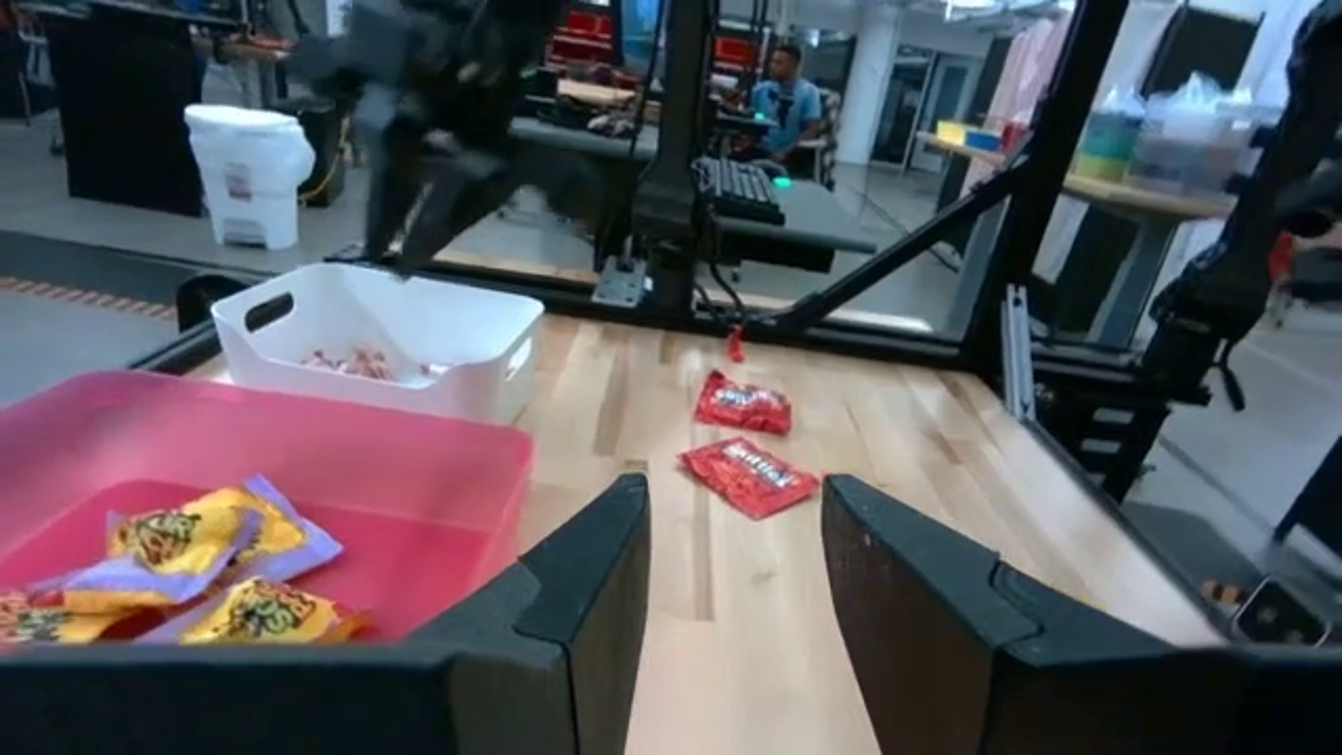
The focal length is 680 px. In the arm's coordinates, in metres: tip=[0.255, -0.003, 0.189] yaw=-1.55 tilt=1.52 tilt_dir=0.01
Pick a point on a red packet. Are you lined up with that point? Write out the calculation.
Red packet: at (747, 475)
Going straight down, the gripper lands: below the image
Error right in the image ≈ 0.067 m
Error up in the image ≈ 0.338 m
Image right, in the arm's axes = (cos(yaw), sin(yaw)) = (cos(-1.55), sin(-1.55)) = (0.021, -1.000)
Image up, in the arm's axes = (-sin(yaw), cos(yaw)) = (1.000, 0.021)
Move = error right × image right + error up × image up = 0.067 × (0.021, -1.000) + 0.338 × (1.000, 0.021) = (0.339, -0.060) m
Goal = tip + move = (0.255, -0.003) + (0.339, -0.060) = (0.594, -0.063) m
Distance to move = √(0.339² + (-0.060)²) = 0.344 m
Lined up (within 0.02 m)? 0.344 ≥ 0.02, so no
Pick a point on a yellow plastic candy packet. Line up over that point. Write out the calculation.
Yellow plastic candy packet: at (263, 611)
Going straight down, the gripper lands: below the image
Error right in the image ≈ -0.161 m
Error up in the image ≈ 0.129 m
Image right, in the arm's axes = (cos(yaw), sin(yaw)) = (cos(-1.55), sin(-1.55)) = (0.021, -1.000)
Image up, in the arm's axes = (-sin(yaw), cos(yaw)) = (1.000, 0.021)
Move = error right × image right + error up × image up = -0.161 × (0.021, -1.000) + 0.129 × (1.000, 0.021) = (0.126, 0.164) m
Goal = tip + move = (0.255, -0.003) + (0.126, 0.164) = (0.381, 0.161) m
Distance to move = √(0.126² + 0.164²) = 0.207 m
Lined up to begin with (within 0.02 m)? 0.207 ≥ 0.02, so no
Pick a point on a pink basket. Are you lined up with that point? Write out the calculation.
Pink basket: at (122, 441)
Going straight down, the gripper lands: below the image
Error right in the image ≈ -0.308 m
Error up in the image ≈ 0.247 m
Image right, in the arm's axes = (cos(yaw), sin(yaw)) = (cos(-1.55), sin(-1.55)) = (0.021, -1.000)
Image up, in the arm's axes = (-sin(yaw), cos(yaw)) = (1.000, 0.021)
Move = error right × image right + error up × image up = -0.308 × (0.021, -1.000) + 0.247 × (1.000, 0.021) = (0.241, 0.313) m
Goal = tip + move = (0.255, -0.003) + (0.241, 0.313) = (0.496, 0.310) m
Distance to move = √(0.241² + 0.313²) = 0.395 m
Lined up (within 0.02 m)? 0.395 ≥ 0.02, so no
